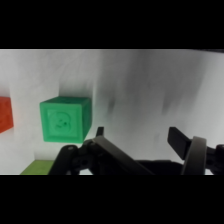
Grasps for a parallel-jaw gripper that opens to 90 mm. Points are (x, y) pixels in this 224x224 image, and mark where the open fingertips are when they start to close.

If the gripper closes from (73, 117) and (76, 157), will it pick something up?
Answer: No

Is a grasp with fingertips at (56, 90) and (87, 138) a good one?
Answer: Yes

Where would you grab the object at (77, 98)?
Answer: [[54, 92], [87, 137]]

